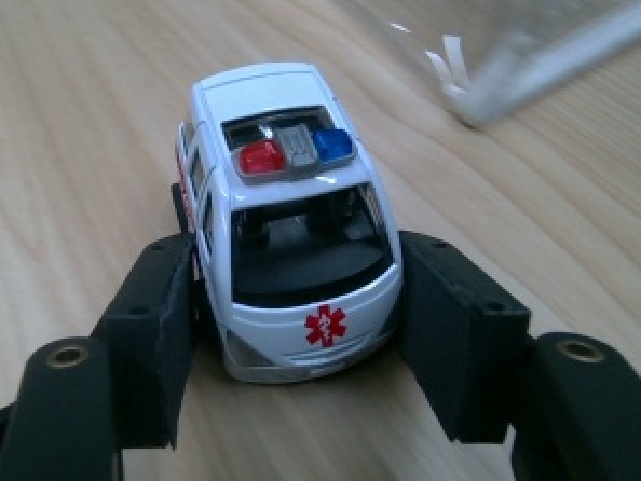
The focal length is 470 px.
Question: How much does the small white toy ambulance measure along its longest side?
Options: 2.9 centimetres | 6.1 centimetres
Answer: 6.1 centimetres

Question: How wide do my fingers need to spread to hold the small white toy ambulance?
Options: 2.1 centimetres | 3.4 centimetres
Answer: 3.4 centimetres

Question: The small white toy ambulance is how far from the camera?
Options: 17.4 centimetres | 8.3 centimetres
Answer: 8.3 centimetres

